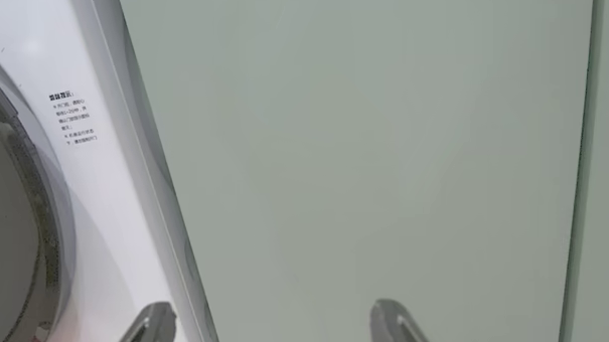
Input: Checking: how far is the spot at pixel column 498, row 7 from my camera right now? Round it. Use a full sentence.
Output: Relative to the camera, the spot at pixel column 498, row 7 sits at a depth of 49 cm.
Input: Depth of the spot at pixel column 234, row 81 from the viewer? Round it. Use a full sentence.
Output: The spot at pixel column 234, row 81 is at a depth of 49 cm.
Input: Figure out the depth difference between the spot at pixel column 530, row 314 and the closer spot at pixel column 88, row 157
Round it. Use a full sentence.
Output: Seen from the camera, the spot at pixel column 530, row 314 lies further off than the spot at pixel column 88, row 157 by about 12 cm.
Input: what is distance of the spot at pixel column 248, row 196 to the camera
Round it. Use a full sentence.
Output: The depth of the spot at pixel column 248, row 196 is 52 cm.
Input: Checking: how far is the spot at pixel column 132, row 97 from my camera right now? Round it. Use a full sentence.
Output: The spot at pixel column 132, row 97 appears at a camera distance of 49 cm.
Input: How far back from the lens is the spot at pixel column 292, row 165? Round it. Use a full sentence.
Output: The spot at pixel column 292, row 165 lies at roughly 51 cm from the camera.
